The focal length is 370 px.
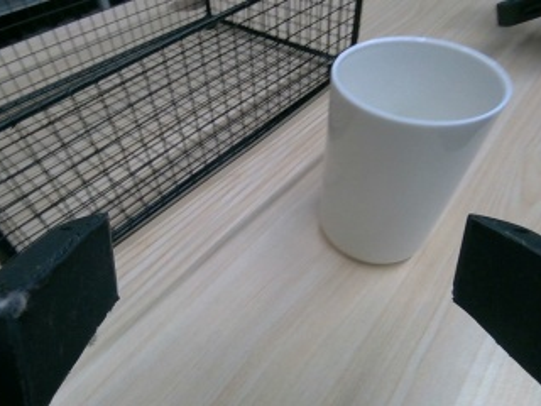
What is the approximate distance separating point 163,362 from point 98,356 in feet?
0.107

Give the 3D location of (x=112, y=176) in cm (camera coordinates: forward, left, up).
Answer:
(25.8, 11.4, 1.9)

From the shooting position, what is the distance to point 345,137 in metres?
0.160

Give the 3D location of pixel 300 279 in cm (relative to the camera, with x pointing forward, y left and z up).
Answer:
(20.4, -1.6, -4.3)

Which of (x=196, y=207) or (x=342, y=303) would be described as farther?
(x=196, y=207)

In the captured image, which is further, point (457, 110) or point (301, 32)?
point (301, 32)

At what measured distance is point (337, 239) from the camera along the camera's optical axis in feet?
0.682

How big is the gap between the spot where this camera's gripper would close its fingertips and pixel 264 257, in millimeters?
105

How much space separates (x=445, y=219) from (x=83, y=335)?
220 mm

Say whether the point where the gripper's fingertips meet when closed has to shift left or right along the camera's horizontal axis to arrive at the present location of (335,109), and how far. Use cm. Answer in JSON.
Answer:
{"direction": "right", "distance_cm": 2.3}

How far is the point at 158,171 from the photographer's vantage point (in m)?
0.261

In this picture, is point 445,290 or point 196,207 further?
point 196,207

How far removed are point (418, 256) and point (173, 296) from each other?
141 mm

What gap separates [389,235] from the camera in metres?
0.186

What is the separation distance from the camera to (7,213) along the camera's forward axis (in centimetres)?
23.2

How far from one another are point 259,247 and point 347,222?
0.184 feet

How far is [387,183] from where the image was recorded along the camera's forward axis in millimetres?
159

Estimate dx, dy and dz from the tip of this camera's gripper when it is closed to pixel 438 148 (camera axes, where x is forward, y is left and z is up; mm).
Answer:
(29, -59, 27)

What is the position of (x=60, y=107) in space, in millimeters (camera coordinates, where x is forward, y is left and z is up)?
(321, 192, 87)

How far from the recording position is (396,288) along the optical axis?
0.202 m

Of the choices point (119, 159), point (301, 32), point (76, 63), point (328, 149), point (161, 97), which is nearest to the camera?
point (328, 149)

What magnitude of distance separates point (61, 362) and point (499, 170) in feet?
0.944

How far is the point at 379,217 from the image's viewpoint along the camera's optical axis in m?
0.176

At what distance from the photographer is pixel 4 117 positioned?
12.27 inches

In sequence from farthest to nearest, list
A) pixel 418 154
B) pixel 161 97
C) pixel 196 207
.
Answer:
pixel 161 97 → pixel 196 207 → pixel 418 154

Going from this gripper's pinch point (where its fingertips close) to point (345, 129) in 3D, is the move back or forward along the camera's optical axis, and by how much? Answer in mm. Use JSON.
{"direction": "forward", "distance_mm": 43}

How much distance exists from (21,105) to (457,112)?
1.146 ft
